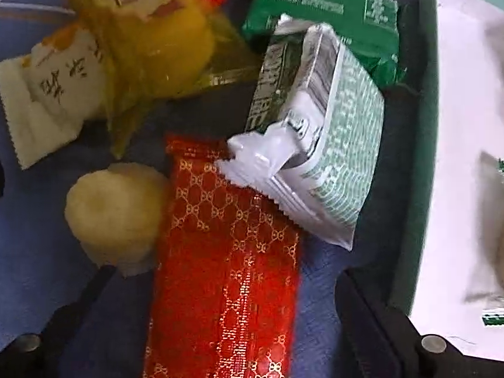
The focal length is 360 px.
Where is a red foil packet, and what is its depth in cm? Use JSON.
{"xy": [215, 370], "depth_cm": 11.8}
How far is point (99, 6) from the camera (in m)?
0.11
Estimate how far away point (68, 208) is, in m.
0.12
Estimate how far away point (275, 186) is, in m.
0.11
